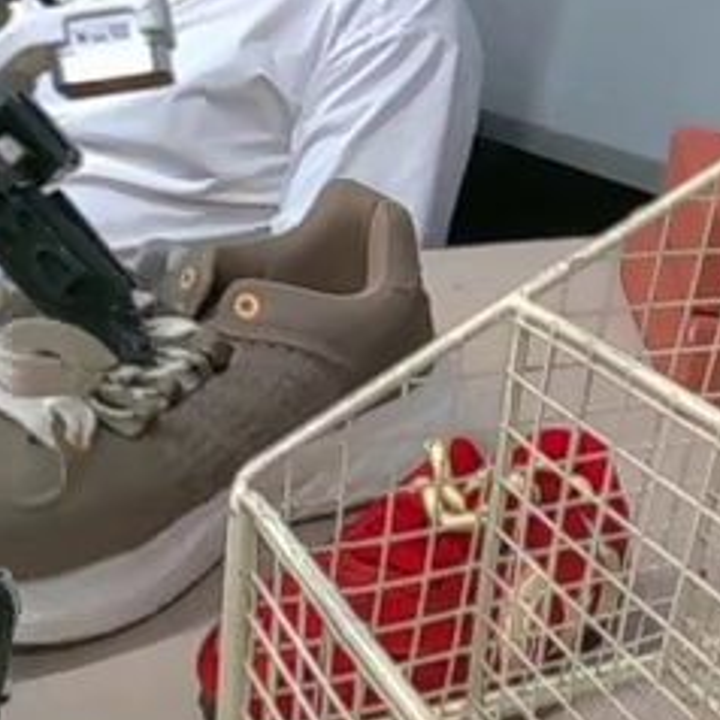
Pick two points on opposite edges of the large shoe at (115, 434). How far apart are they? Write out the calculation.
Actual size ≈ 9.2 cm
Edges: (60, 324), (190, 584)
Apparent size = sqrt((190 - 60)^2 + (584 - 324)^2) = 291 px
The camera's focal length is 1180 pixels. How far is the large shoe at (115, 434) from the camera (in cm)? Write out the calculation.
Depth = focal length * actual size / apparent size = 1180 * 9.2 / 291 = 37.3 cm
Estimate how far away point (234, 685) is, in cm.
25.5
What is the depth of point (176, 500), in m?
0.378
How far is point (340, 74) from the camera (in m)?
0.868
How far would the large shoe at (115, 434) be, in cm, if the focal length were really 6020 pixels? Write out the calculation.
Depth = focal length * actual size / apparent size = 6020 * 9.2 / 291 = 190.3 cm
